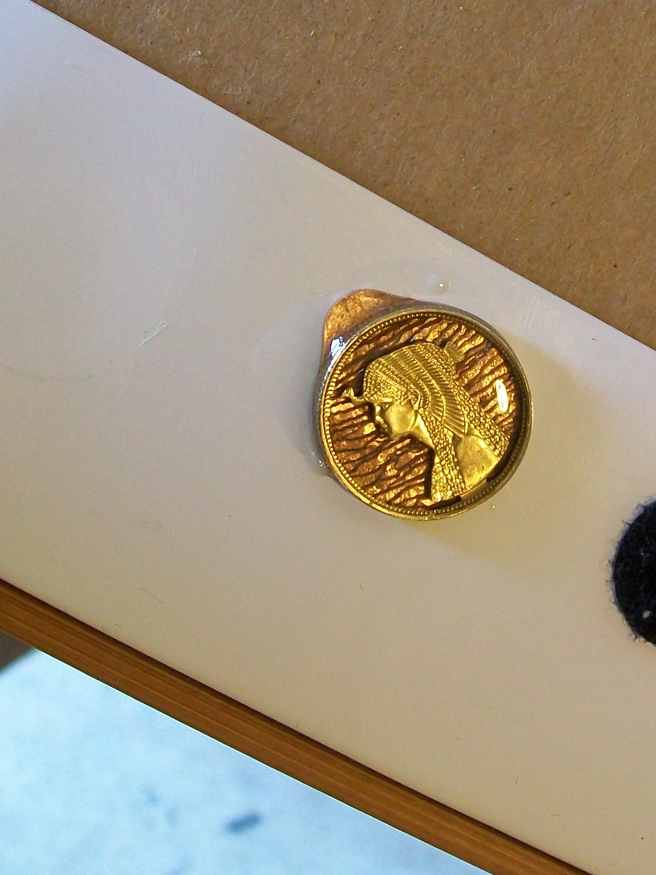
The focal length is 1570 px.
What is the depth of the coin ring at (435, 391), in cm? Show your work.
Edge pixels: (419, 301), (419, 519)
True size ≈ 2.5 cm
Size in the image = 519 - 301 = 218 px
Depth = focal length × true size / size in the image = 1570 × 2.5 / 218 = 18.0 cm
